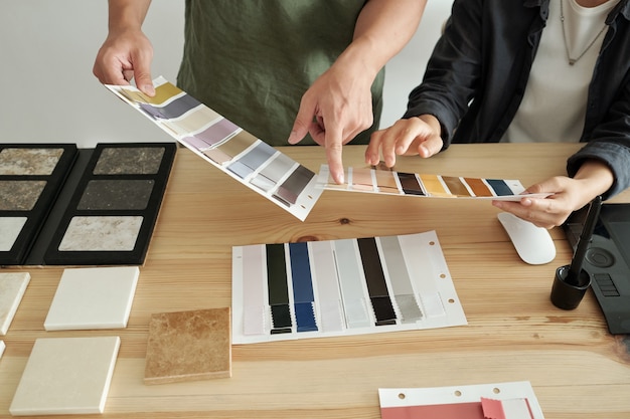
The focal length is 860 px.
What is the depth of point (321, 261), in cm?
118.5
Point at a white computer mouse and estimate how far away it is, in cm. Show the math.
Location: (528, 239)
Opposite edges: (499, 213), (550, 260)
Size in pixels = sqrt((550 - 499)^2 + (260 - 213)^2) = 69 px
Actual size: about 9.8 cm
Distance from the camera = focal length * actual size / size in pixels = 860 * 9.8 / 69 = 122.1 cm
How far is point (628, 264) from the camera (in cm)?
116.6
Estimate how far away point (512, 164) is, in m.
1.38
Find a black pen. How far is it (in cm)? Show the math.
Location: (584, 243)
Opposite edges: (571, 284), (598, 196)
Size in pixels = sqrt((598 - 571)^2 + (284 - 196)^2) = 92 px
Actual size: about 11.4 cm
Distance from the camera = focal length * actual size / size in pixels = 860 * 11.4 / 92 = 106.6 cm
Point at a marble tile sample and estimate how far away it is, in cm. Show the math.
Location: (66, 376)
Opposite edges: (9, 407), (119, 346)
Size in pixels = sqrt((119 - 9)^2 + (407 - 346)^2) = 126 px
Actual size: about 15.0 cm
Distance from the camera = focal length * actual size / size in pixels = 860 * 15.0 / 126 = 102.4 cm
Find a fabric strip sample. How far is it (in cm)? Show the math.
Location: (278, 287)
Opposite edges: (274, 244), (282, 332)
Size in pixels = sqrt((282 - 274)^2 + (332 - 244)^2) = 88 px
Actual size: about 11.7 cm
Distance from the camera = focal length * actual size / size in pixels = 860 * 11.7 / 88 = 114.3 cm
